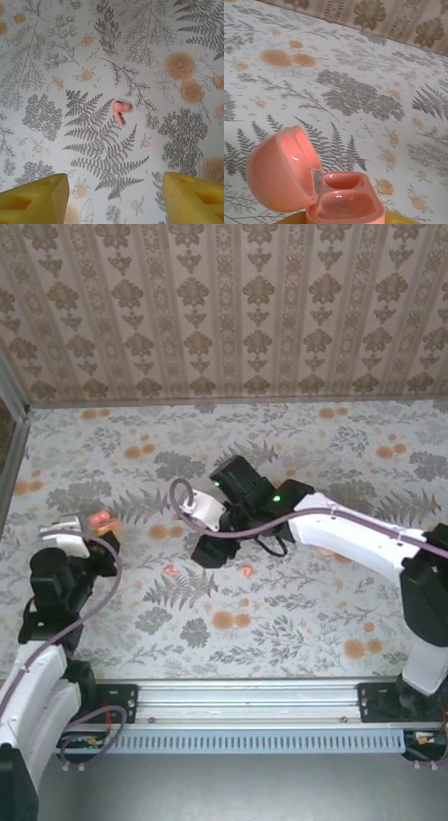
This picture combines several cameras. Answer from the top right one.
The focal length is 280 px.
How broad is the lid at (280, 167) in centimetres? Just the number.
2.1
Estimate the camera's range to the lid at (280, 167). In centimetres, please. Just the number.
6.9
